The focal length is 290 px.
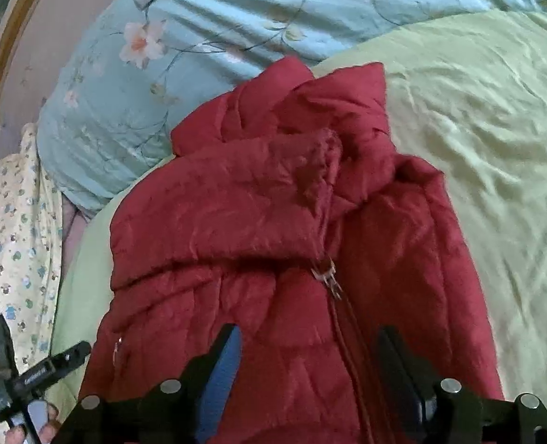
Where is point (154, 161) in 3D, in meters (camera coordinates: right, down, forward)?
(-0.289, -0.150, 0.652)

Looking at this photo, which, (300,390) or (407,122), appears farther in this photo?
(407,122)

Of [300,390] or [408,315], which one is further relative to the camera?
[300,390]

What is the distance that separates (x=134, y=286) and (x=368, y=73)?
373 millimetres

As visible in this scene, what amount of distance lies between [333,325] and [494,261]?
118mm

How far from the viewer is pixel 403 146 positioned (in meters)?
0.270

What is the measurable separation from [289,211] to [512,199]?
0.588 ft

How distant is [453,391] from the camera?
2.35 inches

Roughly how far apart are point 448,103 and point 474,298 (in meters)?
0.230

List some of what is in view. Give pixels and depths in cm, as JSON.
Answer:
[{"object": "green sheet", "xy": [535, 167], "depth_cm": 15.5}]

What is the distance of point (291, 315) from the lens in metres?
0.203

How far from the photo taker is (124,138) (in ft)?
1.950

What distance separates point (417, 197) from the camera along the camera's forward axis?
7.39 inches

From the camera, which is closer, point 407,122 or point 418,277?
point 418,277

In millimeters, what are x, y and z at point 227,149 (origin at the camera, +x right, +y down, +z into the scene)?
(-49, -76, 296)

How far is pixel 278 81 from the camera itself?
1.289ft

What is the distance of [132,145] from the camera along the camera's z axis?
610mm

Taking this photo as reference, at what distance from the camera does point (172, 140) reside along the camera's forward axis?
1.627 feet
